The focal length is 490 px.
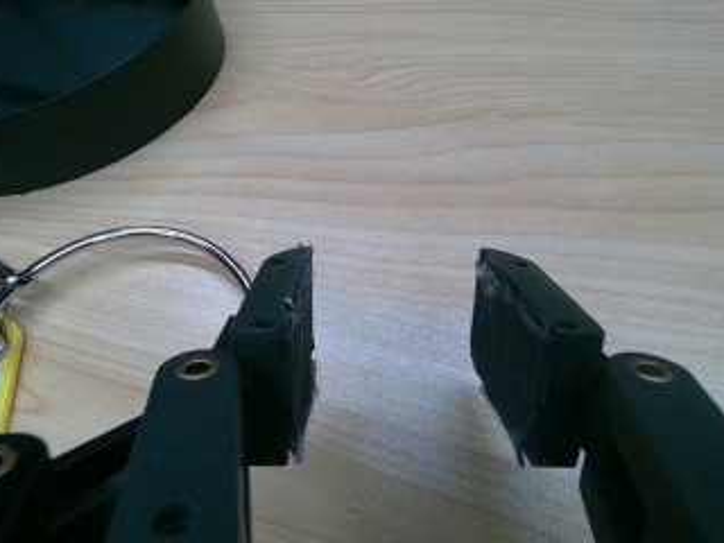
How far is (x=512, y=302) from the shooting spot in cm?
8.2

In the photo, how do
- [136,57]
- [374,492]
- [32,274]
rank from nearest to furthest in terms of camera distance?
[374,492] < [32,274] < [136,57]

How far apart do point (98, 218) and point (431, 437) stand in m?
0.131

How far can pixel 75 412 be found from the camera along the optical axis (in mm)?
125

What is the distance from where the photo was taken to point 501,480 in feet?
0.353

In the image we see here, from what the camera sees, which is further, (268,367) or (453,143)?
(453,143)

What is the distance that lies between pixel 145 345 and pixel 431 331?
0.257 ft

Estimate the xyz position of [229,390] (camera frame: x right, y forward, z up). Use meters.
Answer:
(-0.017, 0.064, -0.015)

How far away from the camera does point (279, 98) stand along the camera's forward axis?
0.195 meters

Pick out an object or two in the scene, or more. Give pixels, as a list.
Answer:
- ring (141, 240)

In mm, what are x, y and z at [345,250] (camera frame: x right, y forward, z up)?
(-5, 148, 6)

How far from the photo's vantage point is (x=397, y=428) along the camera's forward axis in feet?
0.381

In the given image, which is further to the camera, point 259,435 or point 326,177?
point 326,177

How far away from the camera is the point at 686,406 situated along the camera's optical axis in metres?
0.061

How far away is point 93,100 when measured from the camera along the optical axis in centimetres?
16.2

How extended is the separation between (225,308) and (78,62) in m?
0.160

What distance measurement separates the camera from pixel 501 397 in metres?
0.086

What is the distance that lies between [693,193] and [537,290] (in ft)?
0.336
